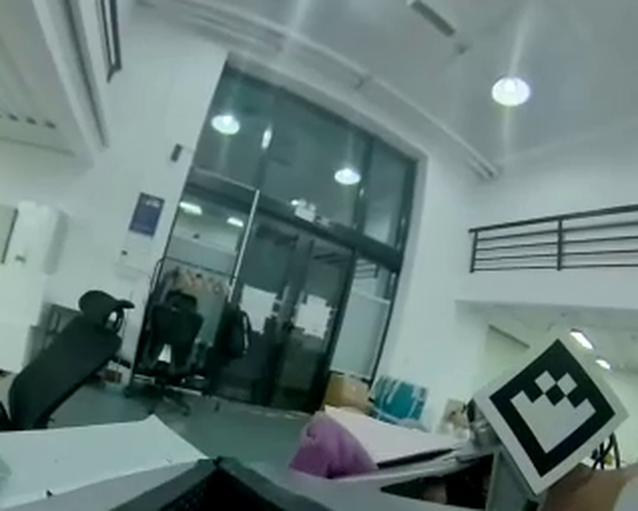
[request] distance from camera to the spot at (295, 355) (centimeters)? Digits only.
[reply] 401.1
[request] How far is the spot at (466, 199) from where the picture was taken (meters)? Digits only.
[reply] 5.901
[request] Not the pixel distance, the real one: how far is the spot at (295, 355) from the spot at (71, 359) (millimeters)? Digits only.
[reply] 3371
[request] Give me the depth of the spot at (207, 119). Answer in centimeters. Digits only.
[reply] 375.6
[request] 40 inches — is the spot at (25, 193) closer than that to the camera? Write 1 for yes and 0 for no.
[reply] 0
